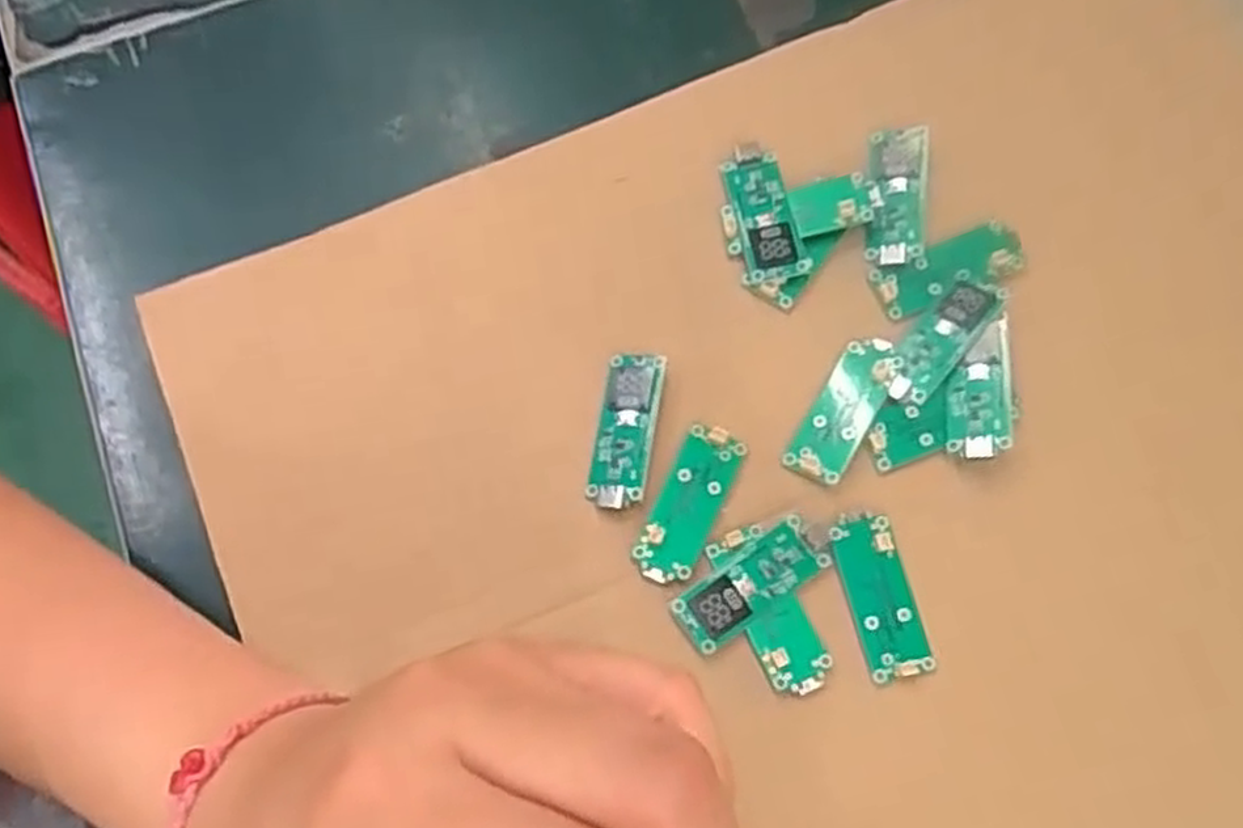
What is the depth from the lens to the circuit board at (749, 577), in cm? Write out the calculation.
Edges: (683, 633), (811, 534)
Physical size parallel to the image plane ≈ 4.8 cm
Size in the image = √((811 − 683)² + (633 − 534)²) = 162 px
Focal length ≈ 980 px
Distance = focal length × physical size ÷ size in the image = 980 × 4.8 ÷ 162 = 29.0 cm
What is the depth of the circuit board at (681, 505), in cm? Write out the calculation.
Edges: (722, 431), (653, 583)
Physical size parallel to the image plane ≈ 5.1 cm
Size in the image = √((722 − 653)² + (583 − 431)²) = 167 px
Distance = focal length × physical size ÷ size in the image = 980 × 5.1 ÷ 167 = 29.9 cm
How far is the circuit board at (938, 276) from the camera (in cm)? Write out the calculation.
Edges: (880, 302), (1020, 242)
Physical size parallel to the image plane ≈ 5.0 cm
Size in the image = √((1020 − 880)² + (302 − 242)²) = 152 px
Distance = focal length × physical size ÷ size in the image = 980 × 5.0 ÷ 152 = 32.2 cm
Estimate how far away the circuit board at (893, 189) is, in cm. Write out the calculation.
Edges: (898, 128), (896, 269)
Physical size parallel to the image plane ≈ 4.7 cm
Size in the image = √((898 − 896)² + (269 − 128)²) = 141 px
Distance = focal length × physical size ÷ size in the image = 980 × 4.7 ÷ 141 = 32.7 cm
